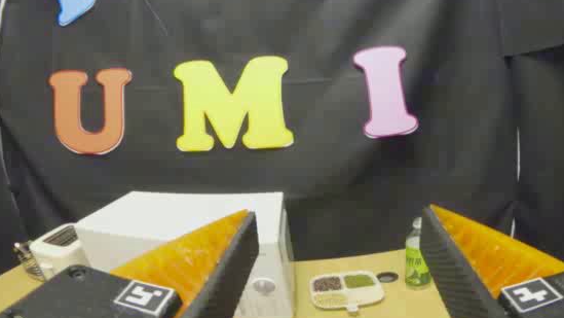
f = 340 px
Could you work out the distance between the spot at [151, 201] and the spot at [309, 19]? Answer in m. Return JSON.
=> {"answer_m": 0.735}
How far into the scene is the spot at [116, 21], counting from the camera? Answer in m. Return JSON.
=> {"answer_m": 0.874}
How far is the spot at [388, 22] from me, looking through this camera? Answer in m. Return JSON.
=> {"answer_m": 0.881}
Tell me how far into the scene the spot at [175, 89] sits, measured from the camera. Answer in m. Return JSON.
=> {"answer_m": 0.942}
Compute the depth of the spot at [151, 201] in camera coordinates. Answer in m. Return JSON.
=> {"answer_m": 0.772}
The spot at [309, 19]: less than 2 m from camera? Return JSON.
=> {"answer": true}
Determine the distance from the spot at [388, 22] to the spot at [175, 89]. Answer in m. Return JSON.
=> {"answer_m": 0.699}
